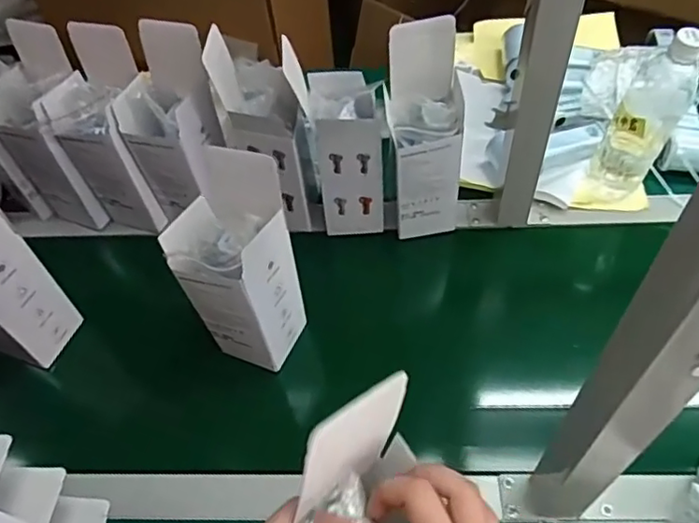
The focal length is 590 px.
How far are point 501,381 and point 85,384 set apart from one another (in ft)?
2.27

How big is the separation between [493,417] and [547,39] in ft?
2.35

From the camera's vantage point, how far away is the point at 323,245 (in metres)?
0.78

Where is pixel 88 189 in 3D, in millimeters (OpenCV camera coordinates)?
(-322, -89, 733)

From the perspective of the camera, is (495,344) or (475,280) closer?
(475,280)

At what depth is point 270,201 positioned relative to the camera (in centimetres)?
52.2

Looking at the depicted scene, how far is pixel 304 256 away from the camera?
2.603 feet

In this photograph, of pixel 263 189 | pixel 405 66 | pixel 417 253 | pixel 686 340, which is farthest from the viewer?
pixel 417 253

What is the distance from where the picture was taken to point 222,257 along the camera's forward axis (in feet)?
1.73

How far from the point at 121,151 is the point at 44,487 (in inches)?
13.85

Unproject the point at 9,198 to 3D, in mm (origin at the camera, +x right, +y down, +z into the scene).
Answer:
(-465, -86, 814)

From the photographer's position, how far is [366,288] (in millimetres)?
836

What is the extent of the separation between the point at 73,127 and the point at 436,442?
2.651 ft

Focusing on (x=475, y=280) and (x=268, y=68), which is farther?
(x=475, y=280)

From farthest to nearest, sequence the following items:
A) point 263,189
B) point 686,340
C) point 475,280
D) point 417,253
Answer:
point 475,280 → point 417,253 → point 263,189 → point 686,340

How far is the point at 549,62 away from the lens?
0.55m

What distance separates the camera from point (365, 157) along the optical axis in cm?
63.8

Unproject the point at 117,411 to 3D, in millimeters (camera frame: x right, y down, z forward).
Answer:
(-391, 252, 1000)

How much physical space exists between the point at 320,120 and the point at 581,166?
36.2 cm

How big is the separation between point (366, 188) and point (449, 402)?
0.56 metres

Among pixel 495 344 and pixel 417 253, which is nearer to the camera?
pixel 417 253

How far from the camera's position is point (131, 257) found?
37.71 inches

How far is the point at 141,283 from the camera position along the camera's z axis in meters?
0.98
